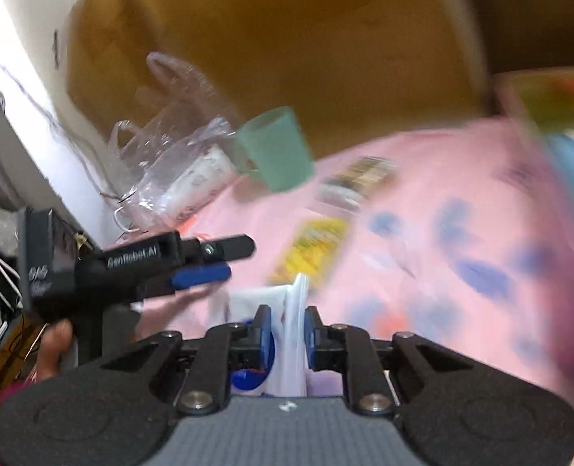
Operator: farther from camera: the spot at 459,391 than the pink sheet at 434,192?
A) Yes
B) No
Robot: B)
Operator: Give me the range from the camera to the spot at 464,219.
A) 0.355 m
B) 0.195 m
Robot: B)
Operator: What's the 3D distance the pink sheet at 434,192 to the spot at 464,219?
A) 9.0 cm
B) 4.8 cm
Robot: B)
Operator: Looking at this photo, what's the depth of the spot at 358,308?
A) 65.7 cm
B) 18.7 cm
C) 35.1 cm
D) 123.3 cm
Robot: B)
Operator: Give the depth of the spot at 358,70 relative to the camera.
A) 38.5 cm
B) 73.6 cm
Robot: A)
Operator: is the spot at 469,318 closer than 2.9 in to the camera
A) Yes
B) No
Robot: B)
